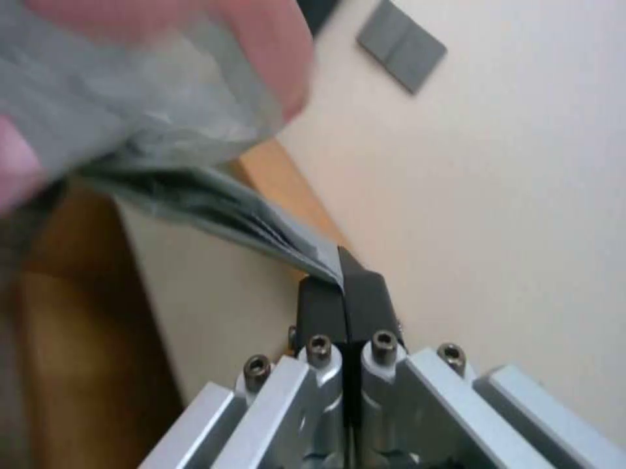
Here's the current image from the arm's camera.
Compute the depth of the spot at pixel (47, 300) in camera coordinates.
0.495 meters

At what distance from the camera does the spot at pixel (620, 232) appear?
0.436 meters

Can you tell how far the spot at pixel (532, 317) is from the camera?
0.465 meters

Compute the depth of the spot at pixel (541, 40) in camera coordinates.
0.521 meters

